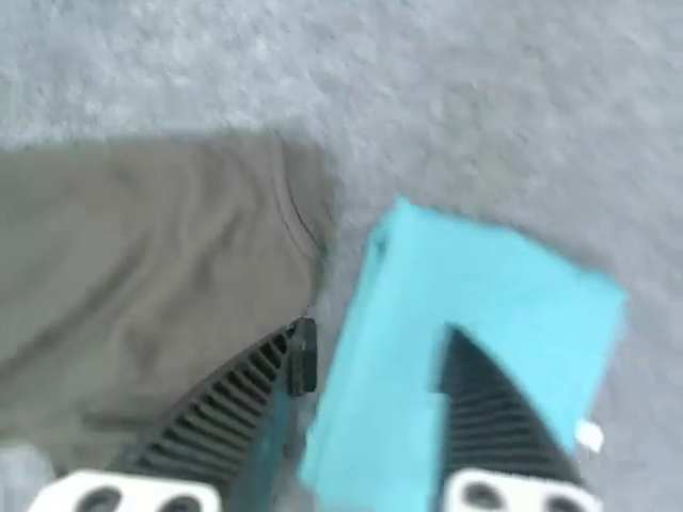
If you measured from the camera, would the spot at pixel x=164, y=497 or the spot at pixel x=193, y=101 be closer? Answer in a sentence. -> The spot at pixel x=164, y=497 is in front.
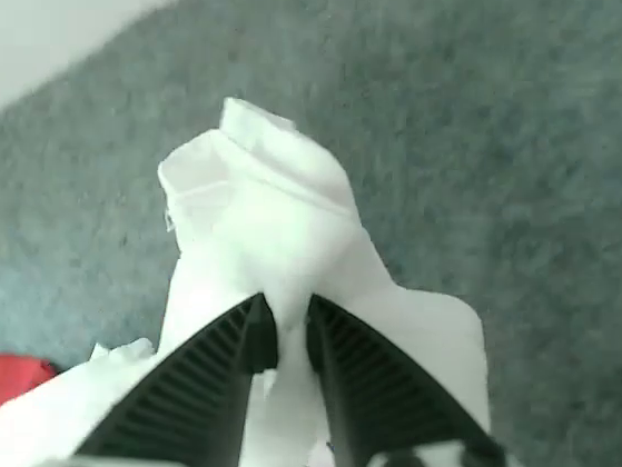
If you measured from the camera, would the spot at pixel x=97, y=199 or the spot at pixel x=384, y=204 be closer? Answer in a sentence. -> The spot at pixel x=384, y=204 is in front.
